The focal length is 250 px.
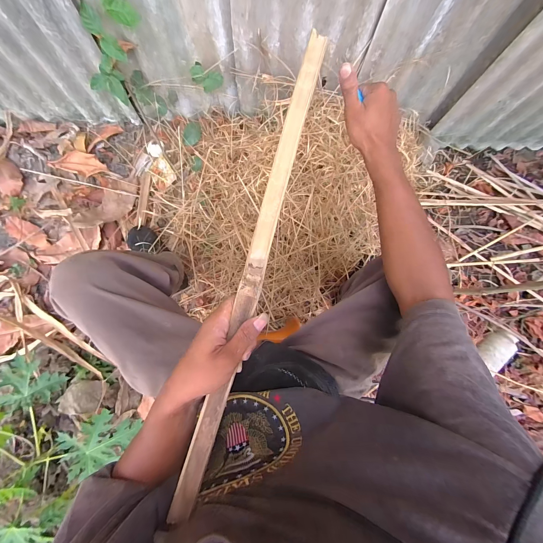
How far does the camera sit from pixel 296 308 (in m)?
0.77

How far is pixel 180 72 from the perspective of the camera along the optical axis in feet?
2.42

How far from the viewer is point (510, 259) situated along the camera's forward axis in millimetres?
855

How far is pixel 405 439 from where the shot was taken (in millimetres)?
236

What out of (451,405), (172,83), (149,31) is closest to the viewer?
(451,405)

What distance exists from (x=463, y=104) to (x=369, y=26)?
0.36 meters

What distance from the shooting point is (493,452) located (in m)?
0.19

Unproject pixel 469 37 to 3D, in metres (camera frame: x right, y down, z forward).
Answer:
(0.479, -0.566, 0.602)

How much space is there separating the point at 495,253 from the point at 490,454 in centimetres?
93.8

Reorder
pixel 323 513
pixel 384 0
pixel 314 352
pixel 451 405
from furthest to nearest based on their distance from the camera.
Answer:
pixel 384 0 → pixel 314 352 → pixel 451 405 → pixel 323 513

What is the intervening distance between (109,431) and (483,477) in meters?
0.67

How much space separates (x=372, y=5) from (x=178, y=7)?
0.45m

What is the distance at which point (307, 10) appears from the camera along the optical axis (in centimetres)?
57.5

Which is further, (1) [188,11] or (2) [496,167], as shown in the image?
(2) [496,167]

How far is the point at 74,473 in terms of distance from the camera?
20.54 inches

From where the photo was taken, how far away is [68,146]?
2.749 ft

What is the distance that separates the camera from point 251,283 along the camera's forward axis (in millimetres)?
287

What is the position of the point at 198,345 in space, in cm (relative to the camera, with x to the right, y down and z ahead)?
(-7.6, 7.8, 26.1)

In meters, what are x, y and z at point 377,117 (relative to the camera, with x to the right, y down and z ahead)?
(0.149, -0.217, 0.351)

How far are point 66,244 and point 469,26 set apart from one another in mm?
1258

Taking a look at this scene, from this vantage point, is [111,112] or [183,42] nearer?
[183,42]

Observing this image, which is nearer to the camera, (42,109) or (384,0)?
(384,0)

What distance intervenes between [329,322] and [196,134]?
2.128 ft
